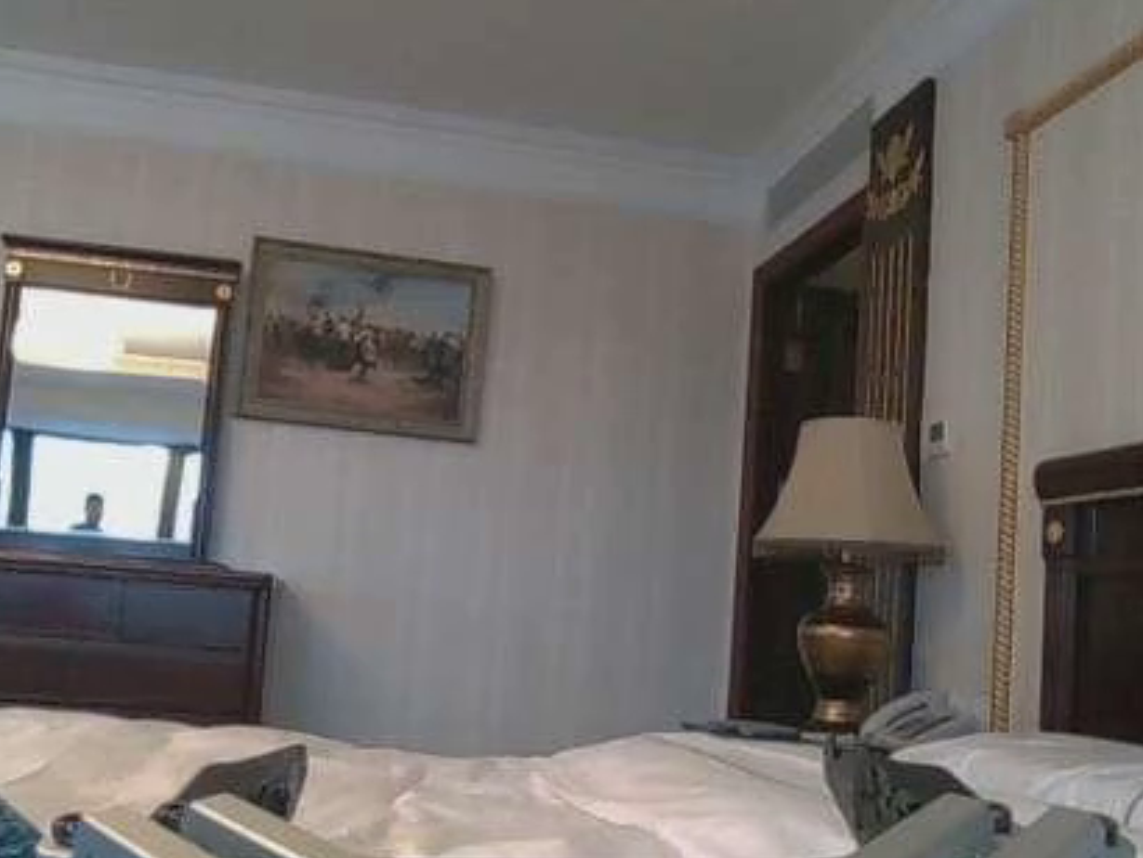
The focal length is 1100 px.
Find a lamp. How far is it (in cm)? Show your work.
Location: (848, 497)
Edge pixels: (808, 421), (885, 660)
Span in the image = √((885 − 808)² + (660 − 421)²) = 251 px
True span ≈ 58.2 cm
Distance from the camera = focal length × true span ÷ span in the image = 1100 × 58.2 ÷ 251 = 255.1 cm
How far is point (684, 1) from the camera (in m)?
2.97
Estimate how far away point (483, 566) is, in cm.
370.8
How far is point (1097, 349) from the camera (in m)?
2.10
